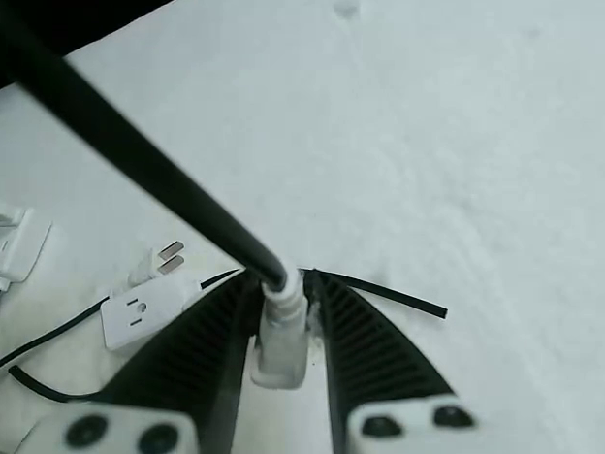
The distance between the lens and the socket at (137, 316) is twenty-two centimetres.
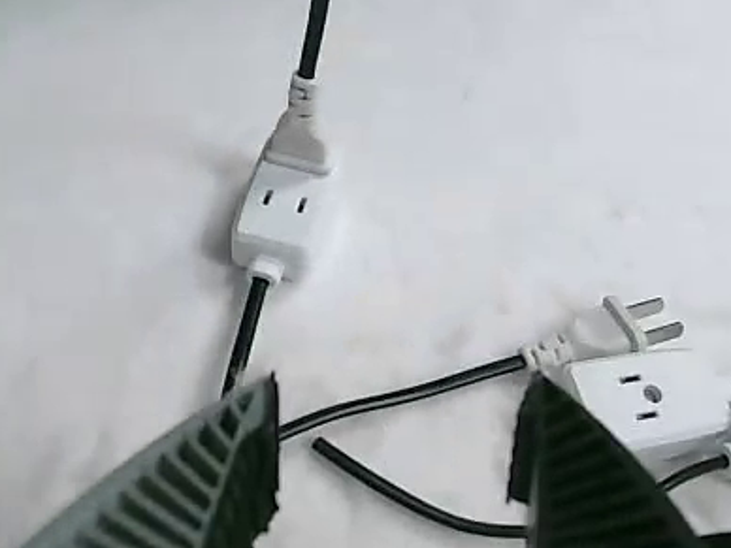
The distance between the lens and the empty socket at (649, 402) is twenty-five centimetres.
